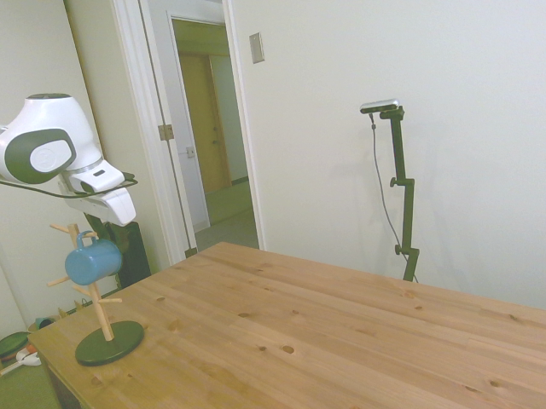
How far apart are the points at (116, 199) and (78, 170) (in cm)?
8.6
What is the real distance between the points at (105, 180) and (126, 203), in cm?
6.0
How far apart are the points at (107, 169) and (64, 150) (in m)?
0.093
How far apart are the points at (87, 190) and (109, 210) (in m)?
0.055
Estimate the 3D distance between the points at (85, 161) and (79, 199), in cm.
11.8
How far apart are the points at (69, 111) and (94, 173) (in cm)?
11.8
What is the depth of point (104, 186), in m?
0.632
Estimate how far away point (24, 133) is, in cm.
52.8
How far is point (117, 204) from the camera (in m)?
0.652
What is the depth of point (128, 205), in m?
0.673
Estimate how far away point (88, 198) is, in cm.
69.4
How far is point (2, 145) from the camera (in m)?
0.518
